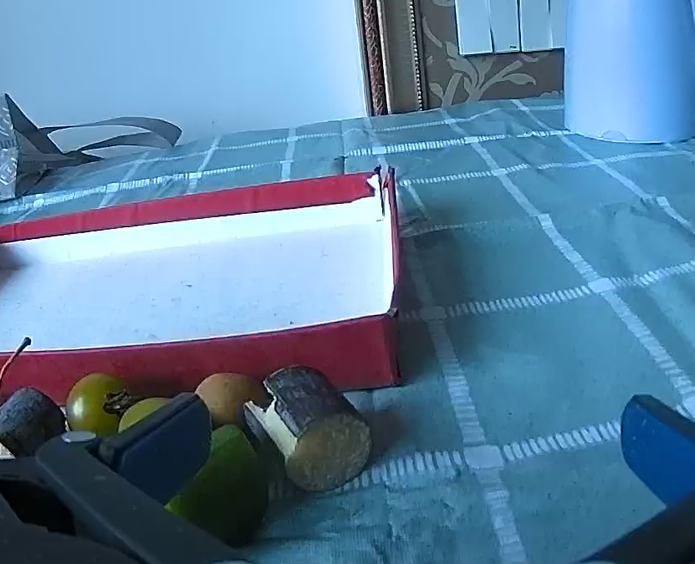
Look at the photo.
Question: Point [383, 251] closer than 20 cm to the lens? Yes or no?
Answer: no

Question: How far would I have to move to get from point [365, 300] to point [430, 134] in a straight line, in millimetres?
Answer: around 363 mm

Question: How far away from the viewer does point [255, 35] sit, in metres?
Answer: around 0.814 m

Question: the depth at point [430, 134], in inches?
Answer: around 25.2 in

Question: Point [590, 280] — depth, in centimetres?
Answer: around 31.7 cm

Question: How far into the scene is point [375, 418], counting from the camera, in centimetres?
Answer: around 24.2 cm

